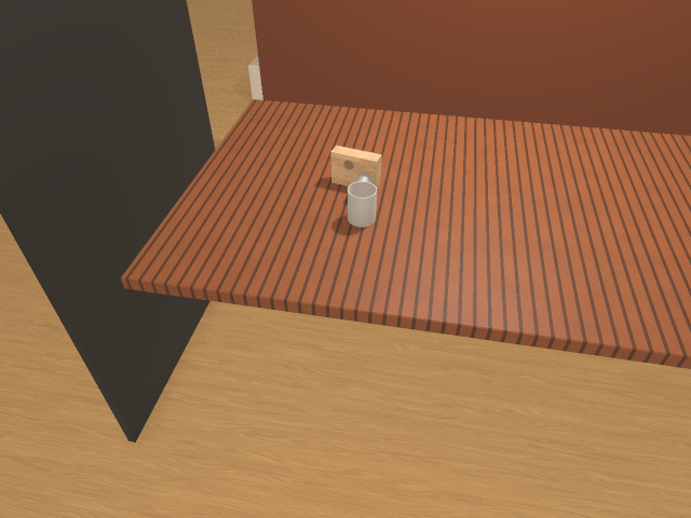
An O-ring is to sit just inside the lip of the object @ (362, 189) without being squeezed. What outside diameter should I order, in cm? 5.4 cm
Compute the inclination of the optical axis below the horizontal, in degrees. 42 deg
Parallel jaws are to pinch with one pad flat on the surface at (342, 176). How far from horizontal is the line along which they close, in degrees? 0 deg
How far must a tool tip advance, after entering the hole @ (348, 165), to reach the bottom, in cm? 1.7 cm
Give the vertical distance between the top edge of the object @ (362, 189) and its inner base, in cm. 6.5 cm
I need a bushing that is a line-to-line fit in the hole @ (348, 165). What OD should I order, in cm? 2.3 cm
